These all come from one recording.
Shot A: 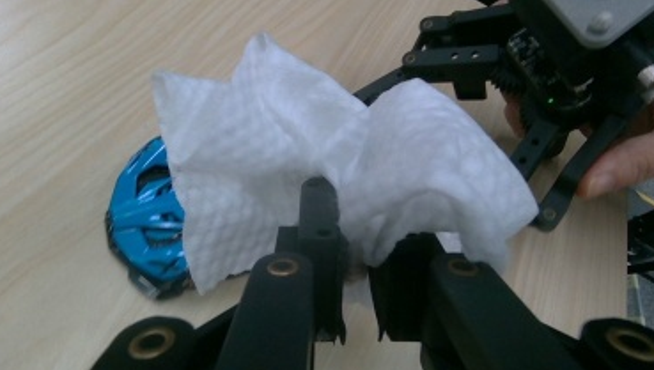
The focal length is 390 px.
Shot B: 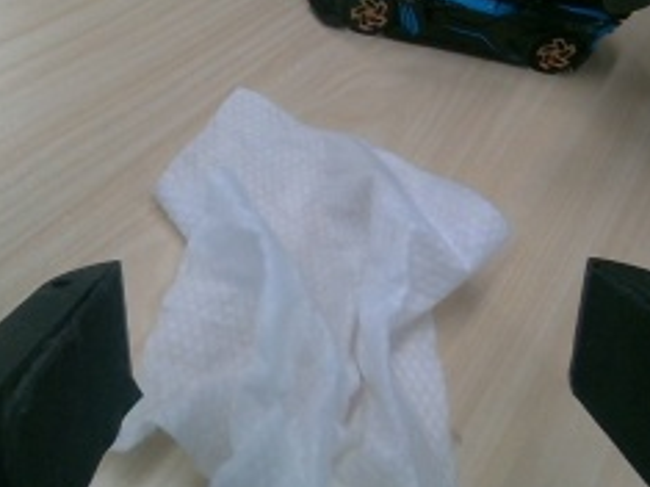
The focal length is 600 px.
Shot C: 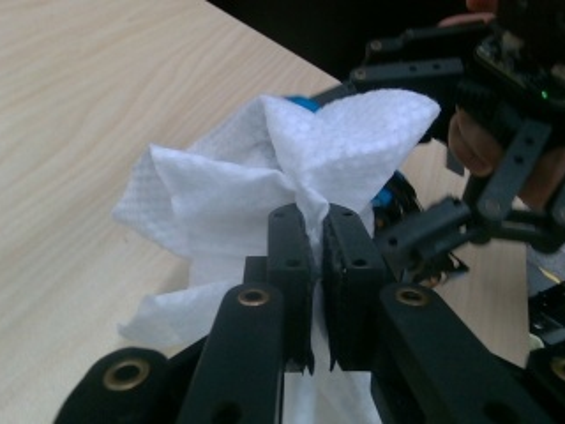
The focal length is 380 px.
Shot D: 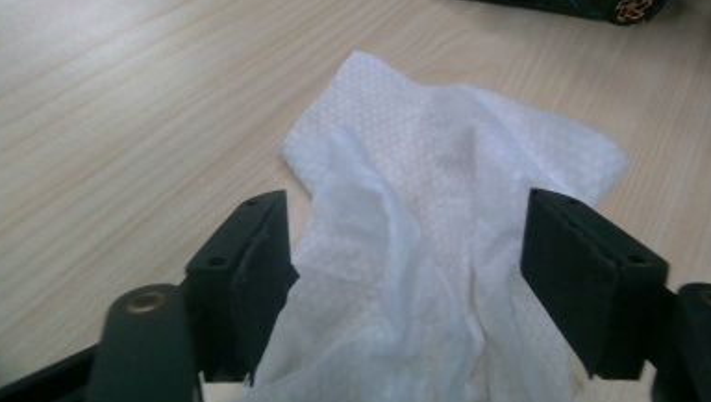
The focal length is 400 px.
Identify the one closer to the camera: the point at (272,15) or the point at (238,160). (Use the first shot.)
the point at (238,160)

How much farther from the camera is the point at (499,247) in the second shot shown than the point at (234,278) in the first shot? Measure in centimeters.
5.7 cm

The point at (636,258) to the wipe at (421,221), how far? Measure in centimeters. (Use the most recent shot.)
8.1 cm

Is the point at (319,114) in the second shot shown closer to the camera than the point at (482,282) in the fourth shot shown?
no

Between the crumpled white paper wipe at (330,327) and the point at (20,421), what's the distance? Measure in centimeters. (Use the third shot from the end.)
13.0 cm

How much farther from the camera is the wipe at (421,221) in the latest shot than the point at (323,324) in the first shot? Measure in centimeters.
6.7 cm

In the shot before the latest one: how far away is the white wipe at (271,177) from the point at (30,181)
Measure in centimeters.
19.5 cm

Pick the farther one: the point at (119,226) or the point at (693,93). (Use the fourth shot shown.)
the point at (693,93)

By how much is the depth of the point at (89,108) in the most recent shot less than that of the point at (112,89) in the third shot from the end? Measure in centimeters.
7.2 cm

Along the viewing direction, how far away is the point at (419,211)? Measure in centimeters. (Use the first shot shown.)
7.9 cm

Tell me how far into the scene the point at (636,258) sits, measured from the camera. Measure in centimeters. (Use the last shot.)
6.6 cm

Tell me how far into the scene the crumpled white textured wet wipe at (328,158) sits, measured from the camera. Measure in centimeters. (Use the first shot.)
9.7 cm

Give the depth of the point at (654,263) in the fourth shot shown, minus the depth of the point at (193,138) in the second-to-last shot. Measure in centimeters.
-22.9 cm

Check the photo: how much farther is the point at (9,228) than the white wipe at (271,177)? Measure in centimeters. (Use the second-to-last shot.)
10.6 cm

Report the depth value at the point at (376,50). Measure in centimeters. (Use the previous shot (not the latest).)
18.3 cm

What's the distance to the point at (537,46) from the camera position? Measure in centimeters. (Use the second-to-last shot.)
14.7 cm

